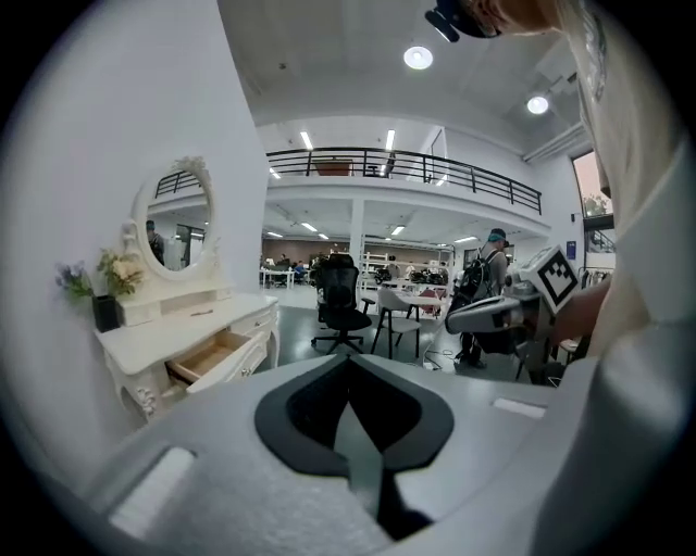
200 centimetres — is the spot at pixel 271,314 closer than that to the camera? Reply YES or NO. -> YES
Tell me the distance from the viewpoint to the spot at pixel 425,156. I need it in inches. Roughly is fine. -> roughly 129 inches
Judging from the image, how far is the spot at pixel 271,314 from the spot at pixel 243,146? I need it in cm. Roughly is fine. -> roughly 143 centimetres
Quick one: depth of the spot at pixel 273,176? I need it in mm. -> roughly 3615 millimetres
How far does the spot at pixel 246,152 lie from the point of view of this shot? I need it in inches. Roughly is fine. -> roughly 44 inches
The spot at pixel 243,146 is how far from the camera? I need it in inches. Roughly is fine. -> roughly 41 inches
